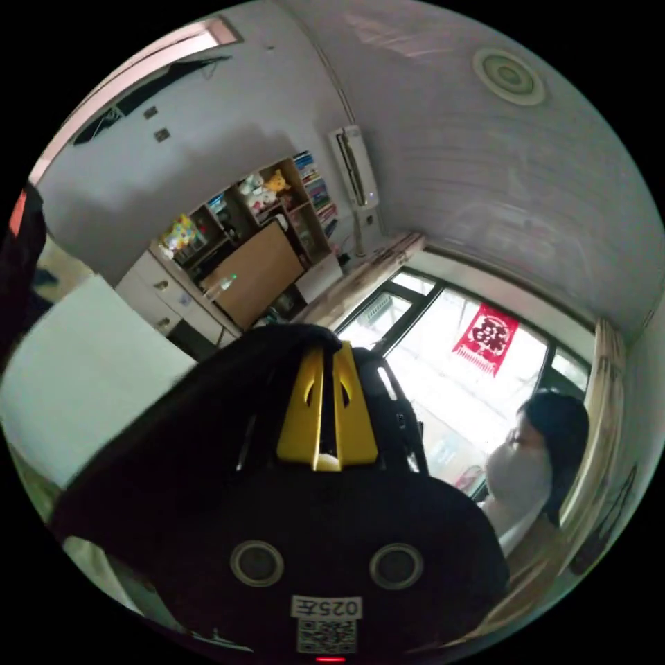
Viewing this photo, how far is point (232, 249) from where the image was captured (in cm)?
136.1

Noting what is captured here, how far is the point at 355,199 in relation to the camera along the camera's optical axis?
1.967 m

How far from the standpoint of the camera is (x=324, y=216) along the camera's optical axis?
1789 mm

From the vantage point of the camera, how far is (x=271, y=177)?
1.314 metres

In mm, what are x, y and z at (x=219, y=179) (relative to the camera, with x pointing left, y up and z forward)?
(975, 1295, 1119)

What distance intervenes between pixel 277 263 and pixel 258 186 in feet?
2.300

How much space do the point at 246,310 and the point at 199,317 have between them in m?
0.487

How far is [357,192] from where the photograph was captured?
6.255 ft

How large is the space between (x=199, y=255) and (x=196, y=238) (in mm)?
148

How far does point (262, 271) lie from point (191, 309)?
695 mm

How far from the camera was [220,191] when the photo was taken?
3.506 ft

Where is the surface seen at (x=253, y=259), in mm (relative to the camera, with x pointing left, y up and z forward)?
(700, 636, 1460)

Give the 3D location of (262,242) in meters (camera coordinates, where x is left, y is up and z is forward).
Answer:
(0.633, 0.783, 1.459)

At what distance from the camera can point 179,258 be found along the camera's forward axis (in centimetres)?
113.9

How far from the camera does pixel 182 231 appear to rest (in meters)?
1.003

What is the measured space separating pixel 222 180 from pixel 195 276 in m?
0.850

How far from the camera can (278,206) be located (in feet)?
4.731
